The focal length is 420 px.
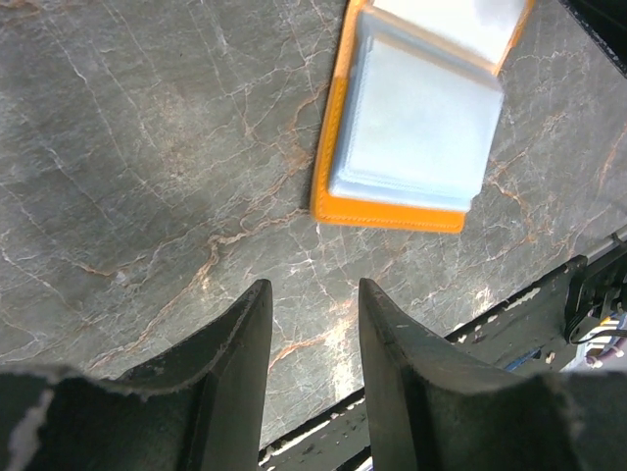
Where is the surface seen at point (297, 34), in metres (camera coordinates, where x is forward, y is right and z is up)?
(0.154, -0.006, 0.073)

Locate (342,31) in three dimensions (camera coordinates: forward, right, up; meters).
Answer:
(0.164, 0.011, 0.079)

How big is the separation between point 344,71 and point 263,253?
0.08 meters

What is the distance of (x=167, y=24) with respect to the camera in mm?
129

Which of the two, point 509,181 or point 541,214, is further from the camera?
point 541,214

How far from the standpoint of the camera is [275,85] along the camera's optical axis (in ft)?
0.51

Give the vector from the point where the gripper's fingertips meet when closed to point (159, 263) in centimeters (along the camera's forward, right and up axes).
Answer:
(0.0, -5.4, 0.9)

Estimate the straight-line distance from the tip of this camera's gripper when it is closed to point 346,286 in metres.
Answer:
0.06

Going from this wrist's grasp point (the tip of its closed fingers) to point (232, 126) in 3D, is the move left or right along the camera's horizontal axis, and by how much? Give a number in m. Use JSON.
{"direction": "left", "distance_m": 0.029}

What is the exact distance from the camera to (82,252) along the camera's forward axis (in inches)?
5.29

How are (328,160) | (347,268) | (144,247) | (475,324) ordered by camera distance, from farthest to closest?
(475,324), (347,268), (328,160), (144,247)

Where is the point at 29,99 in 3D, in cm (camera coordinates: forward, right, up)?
(11.6, -7.7, 3.7)

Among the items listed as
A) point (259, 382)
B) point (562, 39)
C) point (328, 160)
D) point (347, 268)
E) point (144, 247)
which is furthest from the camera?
point (562, 39)

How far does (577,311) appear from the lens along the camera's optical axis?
14.40 inches

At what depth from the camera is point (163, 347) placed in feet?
0.52

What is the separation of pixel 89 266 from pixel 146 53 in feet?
0.23

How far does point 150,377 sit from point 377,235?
152 millimetres

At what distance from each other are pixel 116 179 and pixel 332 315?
0.12m

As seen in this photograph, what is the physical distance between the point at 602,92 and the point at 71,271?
13.67 inches

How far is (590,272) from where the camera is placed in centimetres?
36.3

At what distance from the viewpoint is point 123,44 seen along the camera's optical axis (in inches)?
4.90

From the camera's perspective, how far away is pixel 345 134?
0.552ft

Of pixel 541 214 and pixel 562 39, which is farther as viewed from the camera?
pixel 541 214

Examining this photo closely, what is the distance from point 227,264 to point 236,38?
3.18 inches

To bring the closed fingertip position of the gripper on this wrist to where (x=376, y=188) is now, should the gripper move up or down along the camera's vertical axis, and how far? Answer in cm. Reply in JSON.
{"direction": "up", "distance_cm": 3.9}

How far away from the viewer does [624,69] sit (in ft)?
0.53

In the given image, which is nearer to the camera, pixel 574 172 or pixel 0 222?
pixel 0 222
